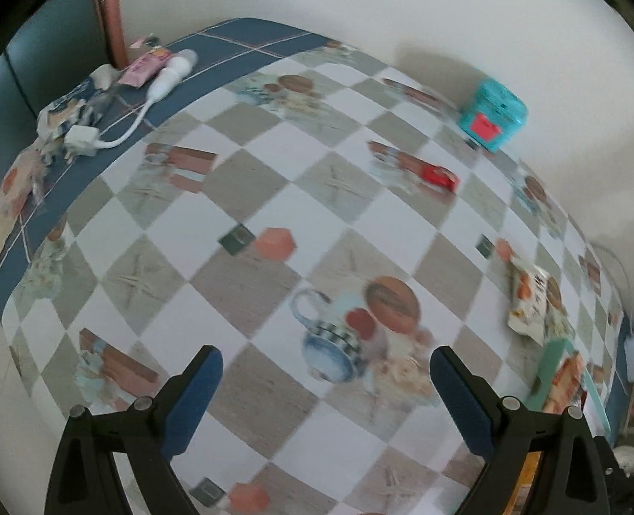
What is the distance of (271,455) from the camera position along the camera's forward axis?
0.483 feet

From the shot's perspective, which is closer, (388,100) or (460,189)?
(460,189)

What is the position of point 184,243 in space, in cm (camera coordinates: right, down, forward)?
(-11.0, -1.3, 19.8)

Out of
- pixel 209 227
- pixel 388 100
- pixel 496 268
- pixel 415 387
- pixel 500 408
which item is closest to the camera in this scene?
pixel 500 408

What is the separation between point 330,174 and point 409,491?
0.297 metres

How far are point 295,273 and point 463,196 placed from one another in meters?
0.211

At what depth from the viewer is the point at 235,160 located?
9.27 inches

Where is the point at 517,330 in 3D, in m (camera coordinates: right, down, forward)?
(0.199, 0.069, 0.198)

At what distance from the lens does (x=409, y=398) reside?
176 millimetres

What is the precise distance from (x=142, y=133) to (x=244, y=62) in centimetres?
19.4

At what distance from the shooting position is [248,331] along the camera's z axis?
0.593 ft

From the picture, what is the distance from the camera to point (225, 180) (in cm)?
22.5

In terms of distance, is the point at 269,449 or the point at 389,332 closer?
the point at 269,449

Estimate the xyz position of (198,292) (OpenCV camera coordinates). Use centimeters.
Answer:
(-9.1, 2.5, 18.5)

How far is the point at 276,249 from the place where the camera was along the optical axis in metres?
0.207

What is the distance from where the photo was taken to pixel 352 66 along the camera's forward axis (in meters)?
0.341

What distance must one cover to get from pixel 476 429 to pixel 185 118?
1.176 feet

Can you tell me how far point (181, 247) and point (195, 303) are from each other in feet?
0.162

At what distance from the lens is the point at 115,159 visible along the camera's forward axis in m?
0.220

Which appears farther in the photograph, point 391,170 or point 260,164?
point 391,170

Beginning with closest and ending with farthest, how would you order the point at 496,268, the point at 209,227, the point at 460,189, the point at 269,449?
the point at 269,449 → the point at 209,227 → the point at 496,268 → the point at 460,189

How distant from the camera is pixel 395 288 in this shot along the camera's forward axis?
20.9cm

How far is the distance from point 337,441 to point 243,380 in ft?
0.270
